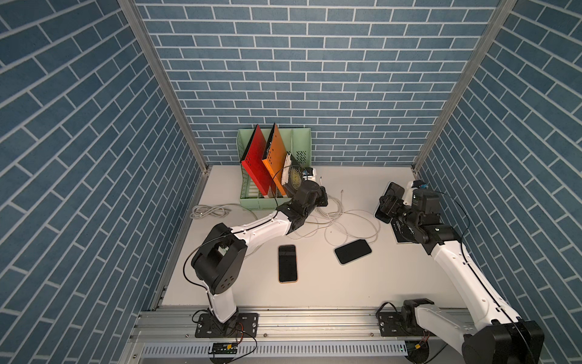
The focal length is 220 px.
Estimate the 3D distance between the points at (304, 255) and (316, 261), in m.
0.05
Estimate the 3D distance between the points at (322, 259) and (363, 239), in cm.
20.1
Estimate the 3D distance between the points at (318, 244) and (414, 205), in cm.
44.2
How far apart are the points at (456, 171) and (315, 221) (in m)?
0.65
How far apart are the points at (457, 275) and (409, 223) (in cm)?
19.3
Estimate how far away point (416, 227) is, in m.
0.59
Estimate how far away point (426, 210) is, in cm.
59.2
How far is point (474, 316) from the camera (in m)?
0.44
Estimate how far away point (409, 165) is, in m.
1.28
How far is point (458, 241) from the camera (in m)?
0.53
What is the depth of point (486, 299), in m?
0.43
